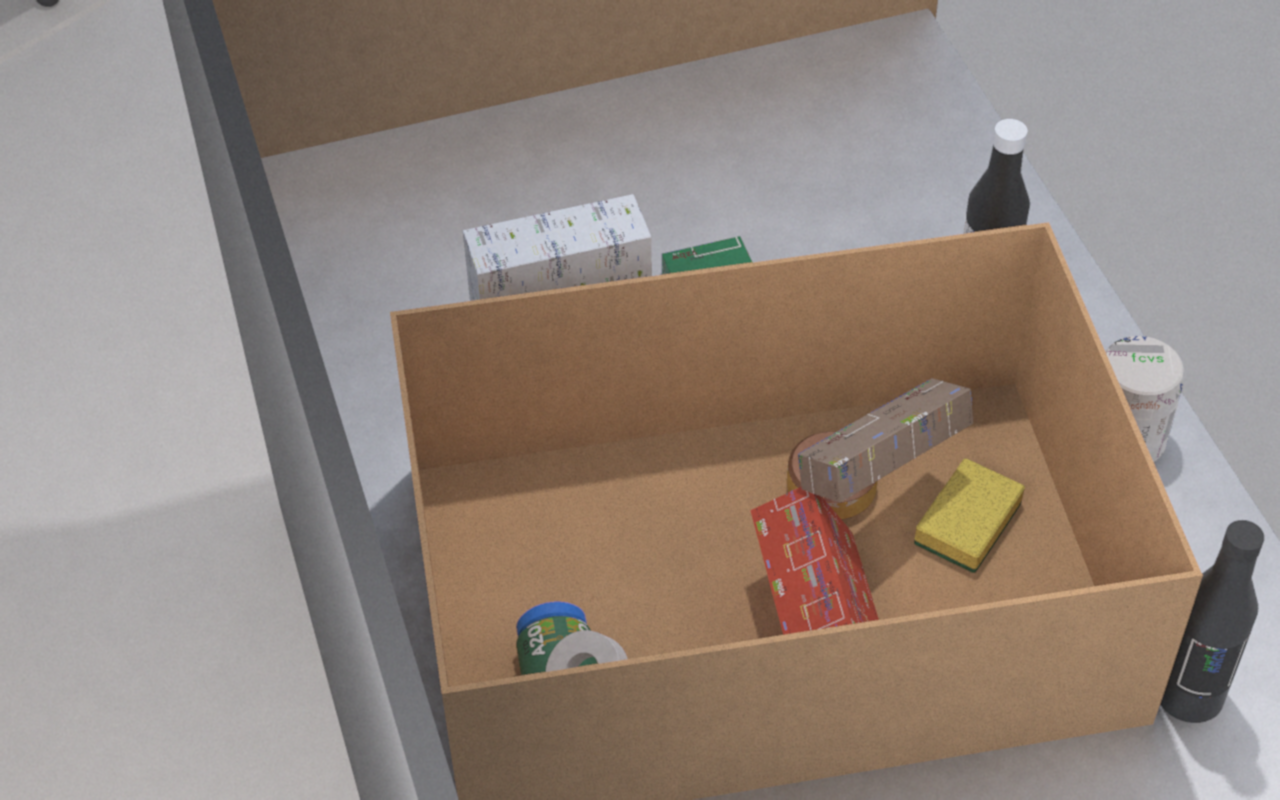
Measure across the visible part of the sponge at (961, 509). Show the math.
Physical span ≈ 6.8 cm
Edge pixels: (939, 495), (1000, 535)
Span in pixels = sqrt((1000 - 939)^2 + (535 - 495)^2) = 73 px
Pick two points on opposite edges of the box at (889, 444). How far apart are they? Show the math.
Physical span ≈ 5.5 cm
Edge pixels: (871, 413), (901, 465)
Span in pixels = sqrt((901 - 871)^2 + (465 - 413)^2) = 60 px
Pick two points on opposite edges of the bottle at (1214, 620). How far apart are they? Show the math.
Physical span ≈ 5.1 cm
Edge pixels: (1190, 612), (1250, 632)
Span in pixels = sqrt((1250 - 1190)^2 + (632 - 612)^2) = 63 px
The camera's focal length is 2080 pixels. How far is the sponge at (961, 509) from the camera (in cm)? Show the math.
Distance from the camera = focal length * physical span / span in pixels = 2080 * 6.8 / 73 = 193.8 cm
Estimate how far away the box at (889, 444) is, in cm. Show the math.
Distance from the camera = focal length * physical span / span in pixels = 2080 * 5.5 / 60 = 190.7 cm
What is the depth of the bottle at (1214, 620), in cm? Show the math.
Distance from the camera = focal length * physical span / span in pixels = 2080 * 5.1 / 63 = 168.4 cm
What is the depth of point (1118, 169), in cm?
314.9
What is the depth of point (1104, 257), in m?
3.03
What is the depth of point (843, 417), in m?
2.03
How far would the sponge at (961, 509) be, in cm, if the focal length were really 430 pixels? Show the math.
Distance from the camera = focal length * physical span / span in pixels = 430 * 6.8 / 73 = 40.1 cm
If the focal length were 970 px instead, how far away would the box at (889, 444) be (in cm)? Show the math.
Distance from the camera = focal length * physical span / span in pixels = 970 * 5.5 / 60 = 88.9 cm
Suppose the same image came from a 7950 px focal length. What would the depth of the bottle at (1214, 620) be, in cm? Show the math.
Distance from the camera = focal length * physical span / span in pixels = 7950 * 5.1 / 63 = 643.6 cm
